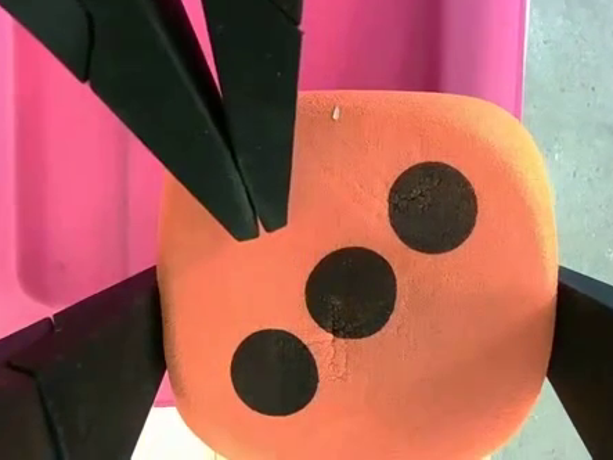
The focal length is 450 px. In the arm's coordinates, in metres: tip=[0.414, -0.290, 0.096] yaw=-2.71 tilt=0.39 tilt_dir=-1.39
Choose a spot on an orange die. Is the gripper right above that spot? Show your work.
Orange die: pixel (353, 280)
Going straight down, the gripper lands at: (362, 286)
Gap right in the picture ≈ -0.006 m
Gap up in the picture ≈ 0.005 m
Picture right, in the arm's axes = (cos(yaw), sin(yaw)) = (cos(-2.71), sin(-2.71)) = (-0.908, -0.418)
Picture up, in the arm's axes = (-sin(yaw), cos(yaw)) = (0.418, -0.908)
Move = gap right × picture right + gap up × picture up = -0.006 × (-0.908, -0.418) + 0.005 × (0.418, -0.908) = (0.008, -0.002) m
New position = tip + move = (0.414, -0.290) + (0.008, -0.002) = (0.422, -0.292) m
Distance to move = √(0.008² + (-0.002)²) = 0.008 m
Lined up (within 0.02 m)? 0.008 < 0.02, so yes
